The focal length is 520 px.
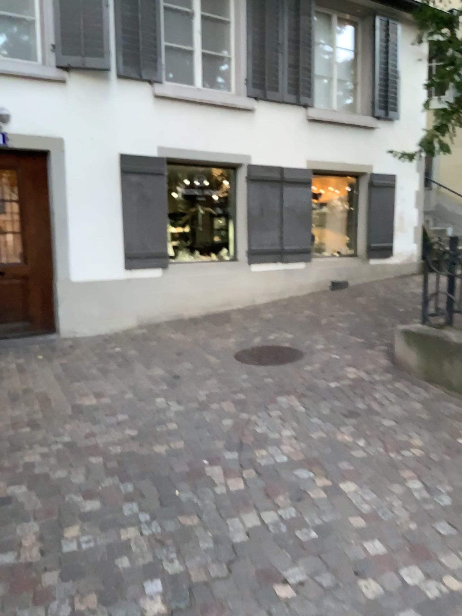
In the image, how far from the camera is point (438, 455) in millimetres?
3311

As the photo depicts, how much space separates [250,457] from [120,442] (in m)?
0.88

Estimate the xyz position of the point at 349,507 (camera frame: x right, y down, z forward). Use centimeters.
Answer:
(62, 108, 272)

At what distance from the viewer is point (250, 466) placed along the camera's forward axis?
3145mm

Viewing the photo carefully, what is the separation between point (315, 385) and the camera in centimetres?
455

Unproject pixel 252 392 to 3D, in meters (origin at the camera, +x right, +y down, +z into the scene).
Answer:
(0.19, 0.77, 4.41)

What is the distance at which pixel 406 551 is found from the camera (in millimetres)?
2381

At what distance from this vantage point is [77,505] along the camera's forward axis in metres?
2.70

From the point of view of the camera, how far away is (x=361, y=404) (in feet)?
13.5

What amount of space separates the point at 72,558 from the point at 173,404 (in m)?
1.90

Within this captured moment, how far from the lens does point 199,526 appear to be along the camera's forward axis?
254 cm

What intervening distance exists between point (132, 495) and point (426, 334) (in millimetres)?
2872

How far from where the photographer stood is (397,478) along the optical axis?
119 inches

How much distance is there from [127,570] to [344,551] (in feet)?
3.19

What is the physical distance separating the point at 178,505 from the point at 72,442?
1085 millimetres

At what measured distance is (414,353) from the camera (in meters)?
4.58

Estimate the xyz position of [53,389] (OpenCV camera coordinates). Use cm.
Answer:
(-156, 78, 456)
